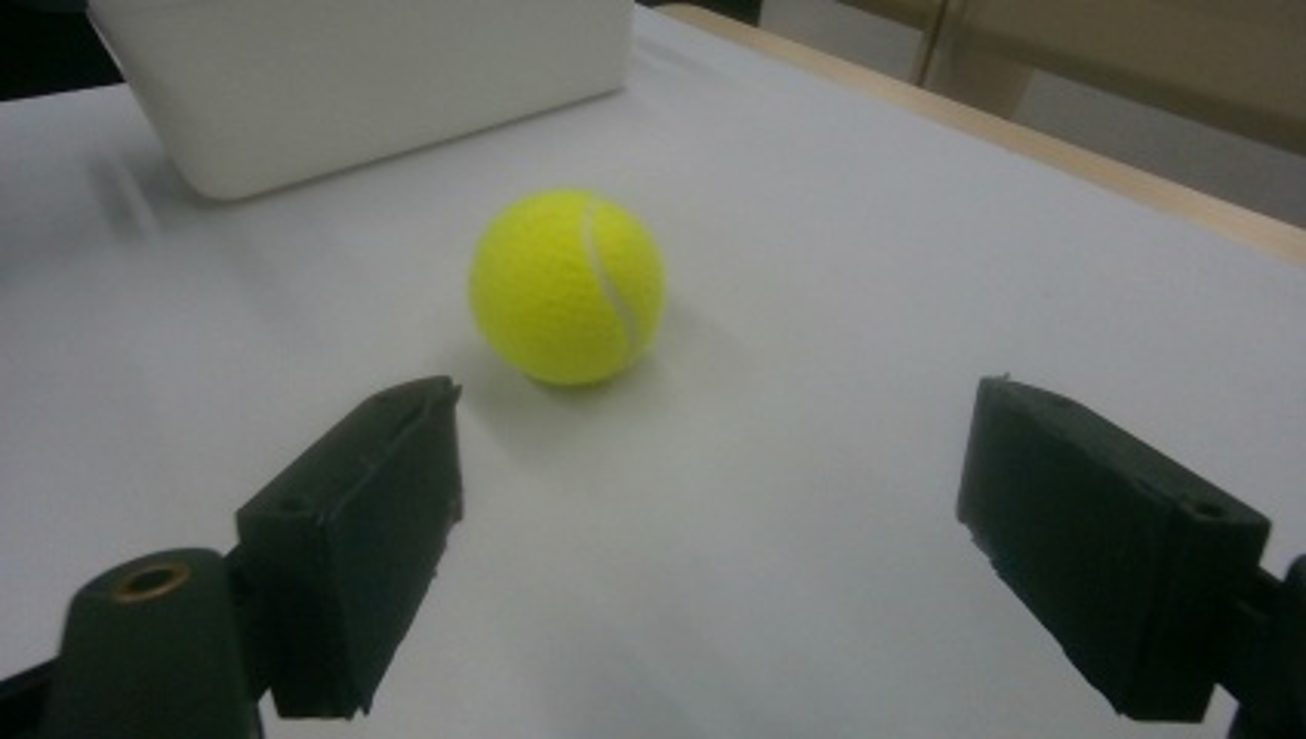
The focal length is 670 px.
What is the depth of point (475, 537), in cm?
20.2
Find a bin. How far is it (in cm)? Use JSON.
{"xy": [368, 78], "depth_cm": 32.9}
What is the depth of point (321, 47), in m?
0.31
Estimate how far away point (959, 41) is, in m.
1.59
